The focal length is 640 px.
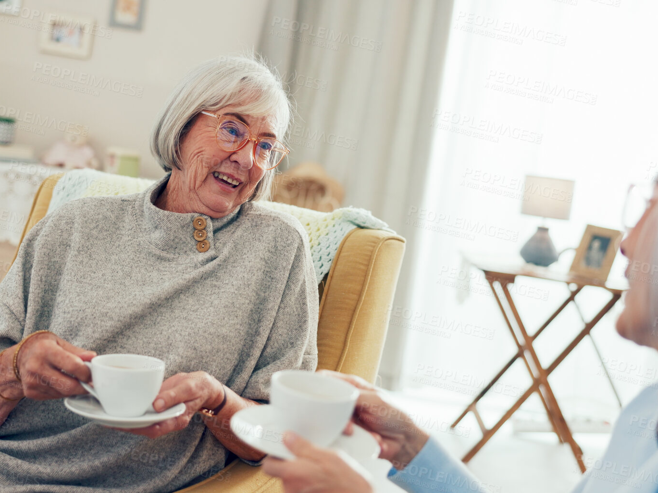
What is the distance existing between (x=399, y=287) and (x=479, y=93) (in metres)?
1.07

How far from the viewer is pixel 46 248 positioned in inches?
47.8

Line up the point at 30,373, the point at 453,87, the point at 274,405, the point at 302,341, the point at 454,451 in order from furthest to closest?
the point at 453,87, the point at 454,451, the point at 302,341, the point at 30,373, the point at 274,405

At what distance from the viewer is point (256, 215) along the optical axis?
136 centimetres

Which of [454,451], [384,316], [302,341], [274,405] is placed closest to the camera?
[274,405]

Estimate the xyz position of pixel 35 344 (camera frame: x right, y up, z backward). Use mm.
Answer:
(-475, -159, -999)

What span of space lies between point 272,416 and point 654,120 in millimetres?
3085

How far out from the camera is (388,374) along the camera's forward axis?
11.4 feet

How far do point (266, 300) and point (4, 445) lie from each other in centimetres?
55

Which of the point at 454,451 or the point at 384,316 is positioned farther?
the point at 454,451

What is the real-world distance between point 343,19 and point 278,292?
241cm

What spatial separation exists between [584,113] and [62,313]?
2841 millimetres

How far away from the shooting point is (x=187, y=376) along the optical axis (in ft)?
3.27

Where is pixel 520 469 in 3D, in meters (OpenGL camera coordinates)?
(0.79, -0.93, -2.73)

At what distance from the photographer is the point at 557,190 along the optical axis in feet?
9.04

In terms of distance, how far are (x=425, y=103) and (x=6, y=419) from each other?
2.68 meters

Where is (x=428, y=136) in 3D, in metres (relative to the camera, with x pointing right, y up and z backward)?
(0.51, 0.57, -3.35)

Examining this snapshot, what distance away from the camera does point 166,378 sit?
3.71 ft

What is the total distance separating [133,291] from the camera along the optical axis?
121 cm

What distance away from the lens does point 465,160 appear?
334 centimetres

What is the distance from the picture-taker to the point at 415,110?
10.9 feet

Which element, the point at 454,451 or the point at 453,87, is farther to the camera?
the point at 453,87

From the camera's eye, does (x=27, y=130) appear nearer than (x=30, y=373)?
No
